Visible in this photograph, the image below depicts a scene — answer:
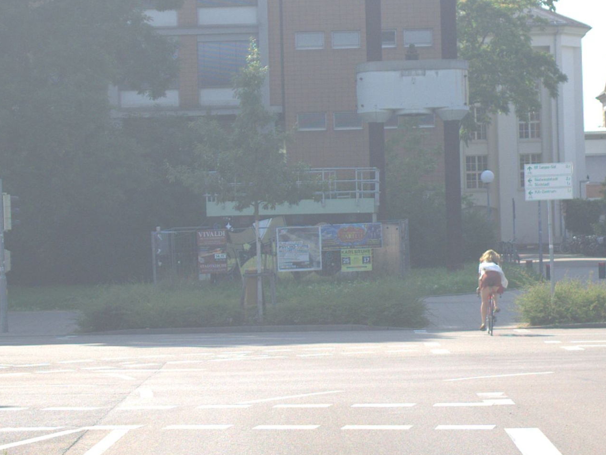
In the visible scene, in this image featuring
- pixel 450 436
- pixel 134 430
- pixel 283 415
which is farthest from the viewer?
pixel 283 415

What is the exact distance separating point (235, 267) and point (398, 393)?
97.9ft

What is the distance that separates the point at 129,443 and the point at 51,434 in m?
0.96

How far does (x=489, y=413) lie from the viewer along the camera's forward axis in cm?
1331

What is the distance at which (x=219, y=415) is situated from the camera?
13.9 metres

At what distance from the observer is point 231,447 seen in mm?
11524

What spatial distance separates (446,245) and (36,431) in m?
43.2

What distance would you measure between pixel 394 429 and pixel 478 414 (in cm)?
130

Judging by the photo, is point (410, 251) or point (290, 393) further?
point (410, 251)

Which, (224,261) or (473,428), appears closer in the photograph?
(473,428)

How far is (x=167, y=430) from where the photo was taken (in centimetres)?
1256

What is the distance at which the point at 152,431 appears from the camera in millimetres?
12601

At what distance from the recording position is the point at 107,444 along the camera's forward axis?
11961 millimetres

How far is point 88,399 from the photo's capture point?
52.8 feet

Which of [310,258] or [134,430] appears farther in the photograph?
[310,258]

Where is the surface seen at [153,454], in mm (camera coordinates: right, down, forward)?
(-1017, 1534, 11176)

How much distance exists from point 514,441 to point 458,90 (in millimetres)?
40928

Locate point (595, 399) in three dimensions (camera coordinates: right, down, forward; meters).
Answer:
(2.59, 1.51, 14.42)

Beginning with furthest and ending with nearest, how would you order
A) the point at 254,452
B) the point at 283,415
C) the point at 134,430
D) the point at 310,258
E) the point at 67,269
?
the point at 67,269
the point at 310,258
the point at 283,415
the point at 134,430
the point at 254,452

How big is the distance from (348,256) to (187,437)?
33898 millimetres

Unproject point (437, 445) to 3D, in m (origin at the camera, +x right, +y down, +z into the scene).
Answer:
(0.93, 1.50, 11.32)

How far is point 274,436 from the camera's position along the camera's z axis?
12119mm

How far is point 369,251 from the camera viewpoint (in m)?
45.1
